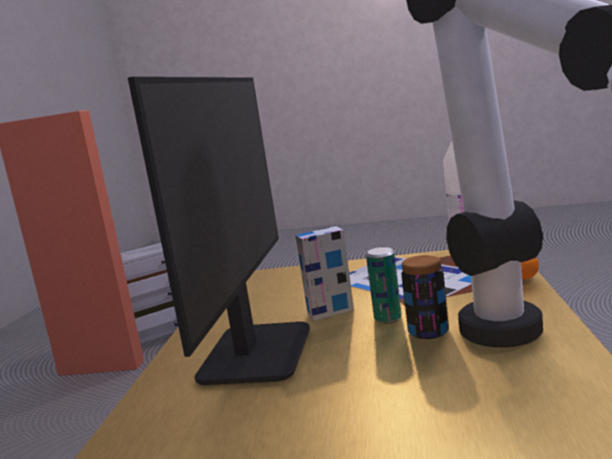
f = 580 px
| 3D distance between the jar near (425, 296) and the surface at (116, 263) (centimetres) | 183.0 |
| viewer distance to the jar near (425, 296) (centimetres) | 97.3 |
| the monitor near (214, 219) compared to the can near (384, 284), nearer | monitor |
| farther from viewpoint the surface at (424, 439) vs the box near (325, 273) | box near (325, 273) |
